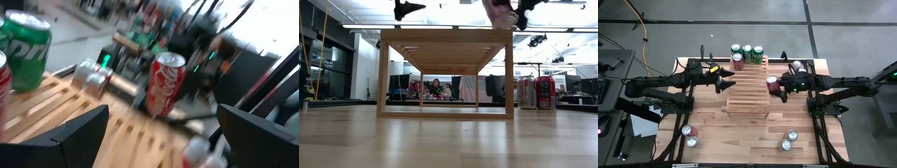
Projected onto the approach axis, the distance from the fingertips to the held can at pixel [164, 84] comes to 137 millimetres.
